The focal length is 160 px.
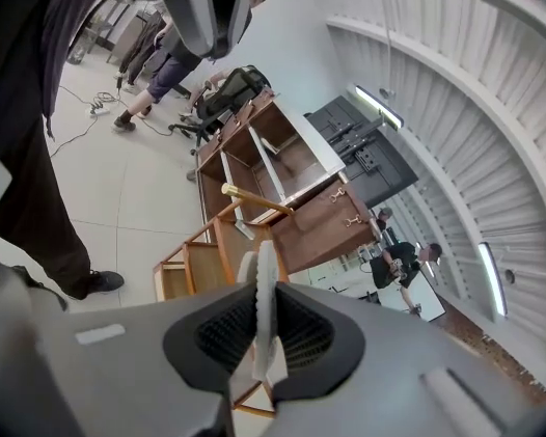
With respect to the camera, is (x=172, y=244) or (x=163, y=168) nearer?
(x=172, y=244)

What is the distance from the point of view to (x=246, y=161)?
4.451 ft

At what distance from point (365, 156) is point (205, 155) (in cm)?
139.1

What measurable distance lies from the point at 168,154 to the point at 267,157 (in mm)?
1037

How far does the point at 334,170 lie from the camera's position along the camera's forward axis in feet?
2.046

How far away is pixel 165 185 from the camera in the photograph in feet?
3.530

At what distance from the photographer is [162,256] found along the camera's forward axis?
840 mm

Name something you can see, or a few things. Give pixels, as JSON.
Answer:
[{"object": "slipper", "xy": [265, 285]}]

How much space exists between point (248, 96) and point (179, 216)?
1282 mm

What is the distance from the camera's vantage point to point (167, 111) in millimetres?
1456

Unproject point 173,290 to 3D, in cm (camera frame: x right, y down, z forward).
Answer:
(-53.2, 39.9, 73.4)

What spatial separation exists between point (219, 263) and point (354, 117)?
1685 mm

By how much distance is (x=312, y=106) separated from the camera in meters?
3.064

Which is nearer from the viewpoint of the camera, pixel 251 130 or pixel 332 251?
pixel 332 251

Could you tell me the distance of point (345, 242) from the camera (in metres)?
0.595

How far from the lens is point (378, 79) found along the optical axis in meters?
1.887

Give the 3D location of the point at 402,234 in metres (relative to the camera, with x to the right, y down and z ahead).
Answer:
(4.348, 0.599, 4.467)
